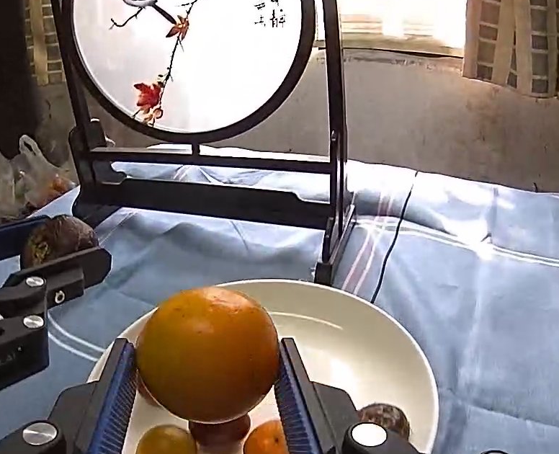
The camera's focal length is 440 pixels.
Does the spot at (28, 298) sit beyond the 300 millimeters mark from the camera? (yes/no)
No
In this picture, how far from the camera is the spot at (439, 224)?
54.6 centimeters
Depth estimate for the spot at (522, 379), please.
32.3 centimeters
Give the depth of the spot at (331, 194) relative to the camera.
46.7 centimeters
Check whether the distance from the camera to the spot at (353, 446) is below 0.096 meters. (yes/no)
Yes
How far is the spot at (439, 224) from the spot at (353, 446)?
50.9 centimeters
